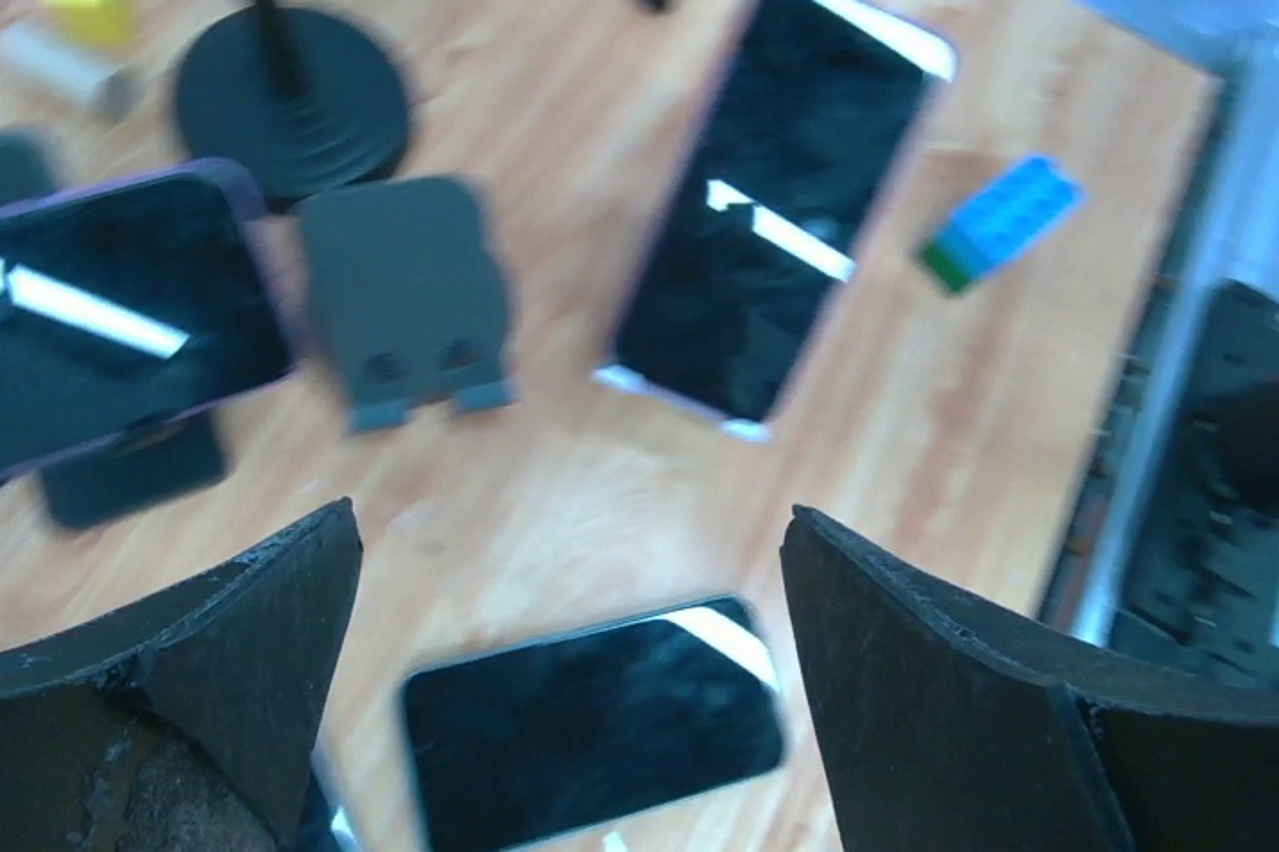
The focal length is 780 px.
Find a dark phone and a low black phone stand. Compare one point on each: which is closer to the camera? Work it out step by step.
Dark phone: pixel (18, 332), depth ≈ 22.2 cm
Low black phone stand: pixel (409, 283), depth ≈ 28.4 cm
Compare the depths: 22.2 < 28.4
Closer to the camera: dark phone
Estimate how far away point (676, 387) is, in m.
0.295
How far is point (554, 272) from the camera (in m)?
0.362
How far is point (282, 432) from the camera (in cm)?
32.2
